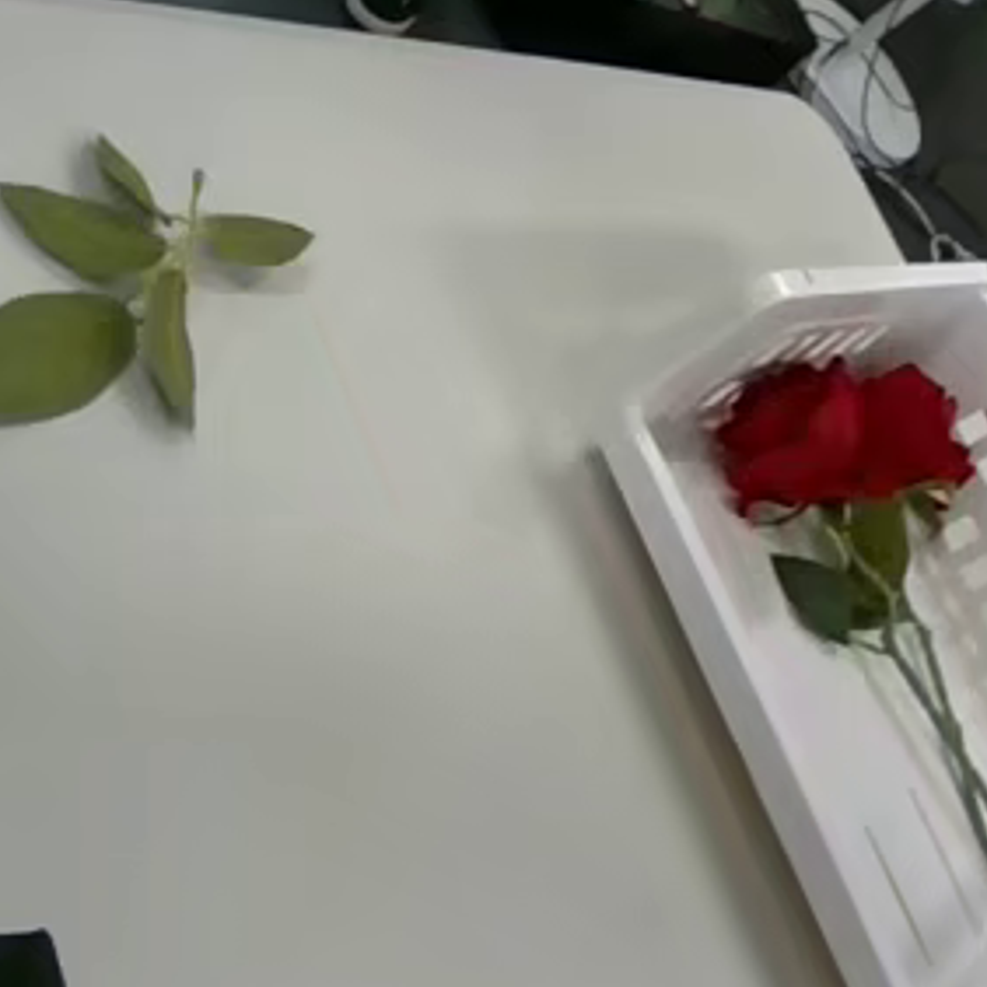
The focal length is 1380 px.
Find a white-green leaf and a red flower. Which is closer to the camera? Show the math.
White-green leaf: pixel (22, 358), depth ≈ 45.4 cm
Red flower: pixel (792, 439), depth ≈ 66.1 cm
Depths: 45.4 < 66.1
Closer: white-green leaf
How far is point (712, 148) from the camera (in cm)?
86.6
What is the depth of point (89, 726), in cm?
40.9
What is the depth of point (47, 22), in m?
0.536
